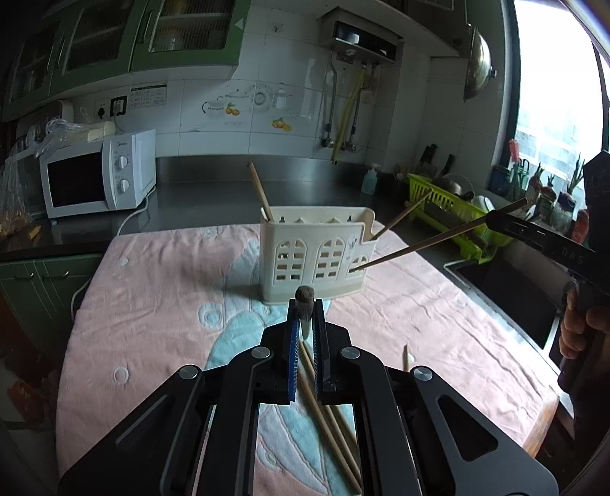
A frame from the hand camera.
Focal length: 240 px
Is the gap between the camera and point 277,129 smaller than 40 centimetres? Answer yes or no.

No.

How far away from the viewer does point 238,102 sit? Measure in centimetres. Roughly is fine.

88

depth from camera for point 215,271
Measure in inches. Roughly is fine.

16

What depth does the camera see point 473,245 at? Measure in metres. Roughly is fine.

0.64

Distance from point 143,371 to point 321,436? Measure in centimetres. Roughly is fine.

23

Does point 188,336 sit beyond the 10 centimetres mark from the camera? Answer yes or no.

Yes.

